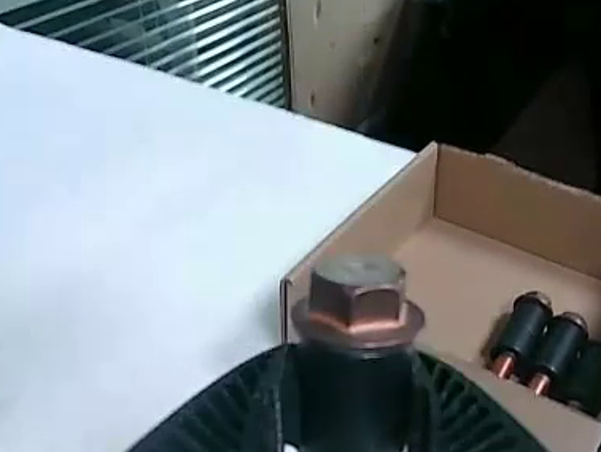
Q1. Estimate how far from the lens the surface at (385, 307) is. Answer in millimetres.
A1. 119 millimetres

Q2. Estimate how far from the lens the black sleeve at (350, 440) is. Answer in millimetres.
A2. 123 millimetres

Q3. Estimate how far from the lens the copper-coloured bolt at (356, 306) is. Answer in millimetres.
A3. 117 millimetres

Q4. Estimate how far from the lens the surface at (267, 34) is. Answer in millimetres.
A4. 1119 millimetres

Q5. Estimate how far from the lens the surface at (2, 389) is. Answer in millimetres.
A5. 338 millimetres

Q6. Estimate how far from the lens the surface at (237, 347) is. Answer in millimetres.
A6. 358 millimetres

